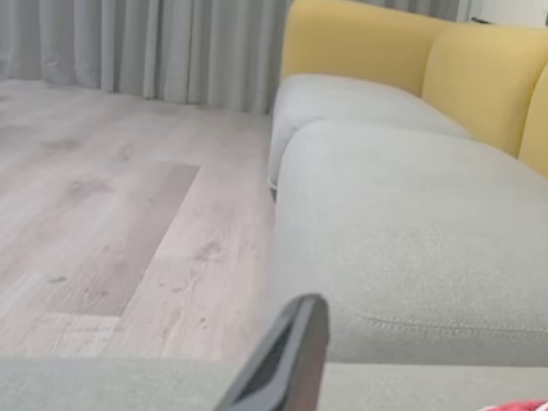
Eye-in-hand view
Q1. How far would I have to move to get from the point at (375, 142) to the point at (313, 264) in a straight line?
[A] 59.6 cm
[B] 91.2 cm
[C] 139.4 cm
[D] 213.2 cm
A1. [A]

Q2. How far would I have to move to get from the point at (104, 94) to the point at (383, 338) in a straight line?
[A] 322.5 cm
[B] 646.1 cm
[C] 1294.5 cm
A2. [A]

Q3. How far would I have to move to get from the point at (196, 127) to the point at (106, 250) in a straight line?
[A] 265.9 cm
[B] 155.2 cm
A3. [B]

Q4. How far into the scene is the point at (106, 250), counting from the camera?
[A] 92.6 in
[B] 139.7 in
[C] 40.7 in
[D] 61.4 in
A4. [D]

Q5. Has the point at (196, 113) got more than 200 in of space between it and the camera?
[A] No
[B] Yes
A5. [A]

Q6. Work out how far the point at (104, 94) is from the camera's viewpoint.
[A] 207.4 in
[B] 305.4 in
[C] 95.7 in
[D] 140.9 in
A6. [D]

